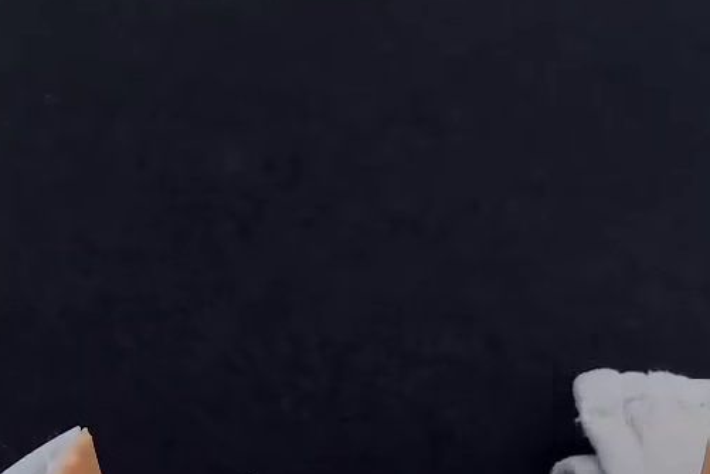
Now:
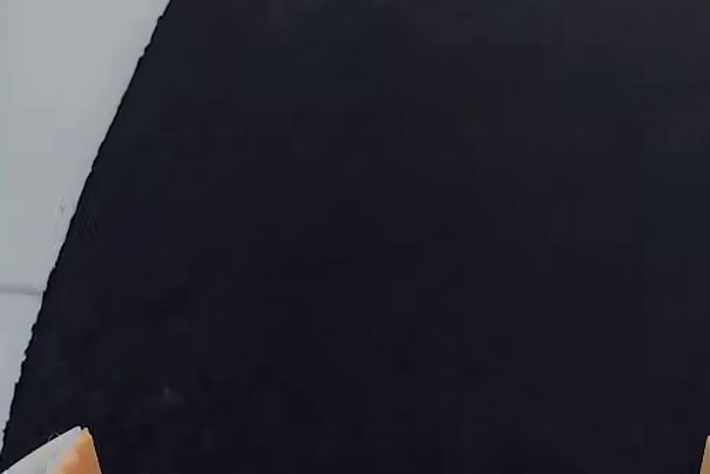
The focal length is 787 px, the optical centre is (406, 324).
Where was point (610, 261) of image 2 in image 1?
[487, 203]
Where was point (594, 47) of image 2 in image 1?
out of view
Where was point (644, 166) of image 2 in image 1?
[528, 75]
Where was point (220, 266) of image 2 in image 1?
[39, 283]
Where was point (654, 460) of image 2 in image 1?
[550, 454]
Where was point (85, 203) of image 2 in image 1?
out of view
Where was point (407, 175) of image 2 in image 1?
[240, 132]
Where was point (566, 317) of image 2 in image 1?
[433, 284]
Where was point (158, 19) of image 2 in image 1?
out of view
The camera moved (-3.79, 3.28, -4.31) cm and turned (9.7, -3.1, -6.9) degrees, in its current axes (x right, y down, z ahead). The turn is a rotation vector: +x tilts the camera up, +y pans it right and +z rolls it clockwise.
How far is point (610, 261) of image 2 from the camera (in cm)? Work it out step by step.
In image 1: (487, 203)
Lens distortion: small
With the camera's turn undone = (487, 203) rotated by (-9.7, 3.1, 6.9) degrees = (535, 350)
Shift in y = 350 - 261 = 89 px
Pixels from centre = 350 - 324 = 26 px
Depth = (focal length * move down - pixels from centre * move ahead) / shift = (787 * 3.28 - 26 * (-4.31)) / 89 = (2581.36 - (-112.06)) / 89 = 2693.42 / 89 = 30.3 cm
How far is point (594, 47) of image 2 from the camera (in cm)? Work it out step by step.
In image 1: out of view, so can't triangulate
Depth ≈ 39.9 cm
